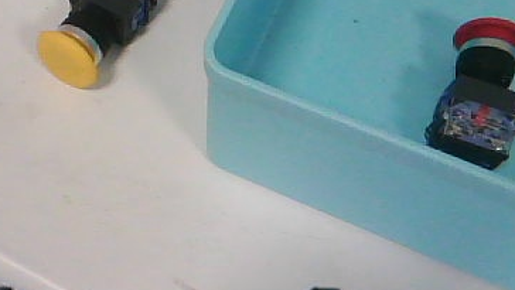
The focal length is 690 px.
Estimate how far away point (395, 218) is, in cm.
33.4
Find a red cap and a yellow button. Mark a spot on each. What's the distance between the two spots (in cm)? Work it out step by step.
Red cap: pixel (487, 27), depth ~ 37.5 cm
Yellow button: pixel (68, 58), depth ~ 37.1 cm
Difference across the image ~ 22.4 cm
Depth difference = 37.5 - 37.1 = 0.4 cm
Distance = sqrt(difference across the image**2 + depth difference**2) = sqrt(22.4**2 + 0.4**2) = 22.4 cm
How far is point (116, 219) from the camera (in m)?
0.361
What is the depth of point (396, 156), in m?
0.282
